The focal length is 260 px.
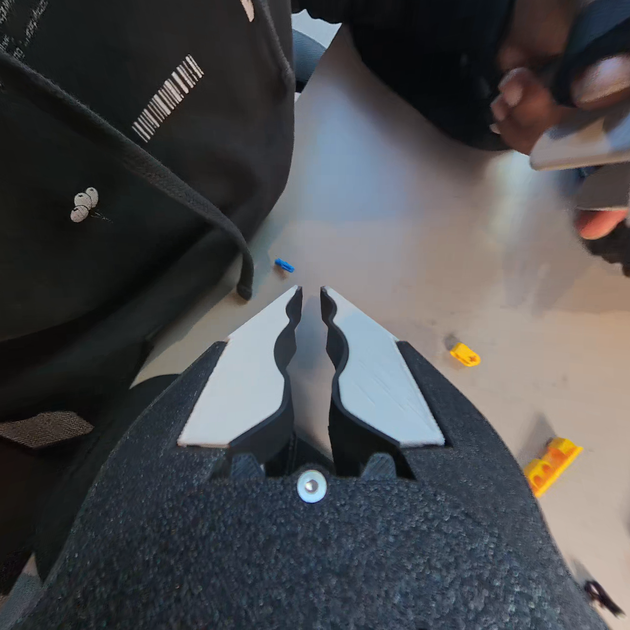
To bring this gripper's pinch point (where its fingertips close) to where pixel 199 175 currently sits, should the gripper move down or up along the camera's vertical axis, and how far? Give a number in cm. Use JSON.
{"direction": "up", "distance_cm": 6.4}

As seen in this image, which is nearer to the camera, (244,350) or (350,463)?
(244,350)

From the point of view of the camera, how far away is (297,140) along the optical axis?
0.219 m

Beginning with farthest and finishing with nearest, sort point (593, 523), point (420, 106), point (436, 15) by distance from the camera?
point (420, 106)
point (436, 15)
point (593, 523)

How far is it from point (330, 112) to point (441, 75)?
8.9 centimetres

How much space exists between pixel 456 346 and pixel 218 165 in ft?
0.595

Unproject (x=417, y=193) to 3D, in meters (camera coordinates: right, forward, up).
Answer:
(0.078, 0.202, 0.093)

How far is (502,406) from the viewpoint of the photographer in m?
0.162

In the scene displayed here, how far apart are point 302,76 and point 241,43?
231mm

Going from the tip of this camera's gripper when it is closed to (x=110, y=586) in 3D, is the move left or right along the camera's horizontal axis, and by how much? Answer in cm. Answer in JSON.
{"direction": "left", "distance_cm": 3.1}

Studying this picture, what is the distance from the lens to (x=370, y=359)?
0.286ft

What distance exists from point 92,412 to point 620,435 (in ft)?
1.088

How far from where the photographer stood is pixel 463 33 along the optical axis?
0.583 feet

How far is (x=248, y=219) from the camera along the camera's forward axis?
0.180m

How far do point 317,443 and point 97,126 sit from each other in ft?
0.589

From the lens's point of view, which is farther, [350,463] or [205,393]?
[350,463]

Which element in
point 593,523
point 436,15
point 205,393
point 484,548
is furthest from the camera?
point 436,15

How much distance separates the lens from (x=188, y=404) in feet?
0.236

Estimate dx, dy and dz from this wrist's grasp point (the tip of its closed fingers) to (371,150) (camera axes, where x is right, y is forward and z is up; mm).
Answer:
(46, 61, 119)

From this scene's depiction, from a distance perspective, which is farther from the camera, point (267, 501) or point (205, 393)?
point (205, 393)

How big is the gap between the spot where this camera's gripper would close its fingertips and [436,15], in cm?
21.3

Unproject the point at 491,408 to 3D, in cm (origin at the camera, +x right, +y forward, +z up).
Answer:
(10.8, 16.2, -5.7)

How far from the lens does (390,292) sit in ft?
0.602

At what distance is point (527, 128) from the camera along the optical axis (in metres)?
0.150

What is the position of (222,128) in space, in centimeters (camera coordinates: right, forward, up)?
(-5.2, 14.8, 10.5)

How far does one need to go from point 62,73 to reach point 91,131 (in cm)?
2.2

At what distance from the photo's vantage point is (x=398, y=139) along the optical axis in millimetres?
215
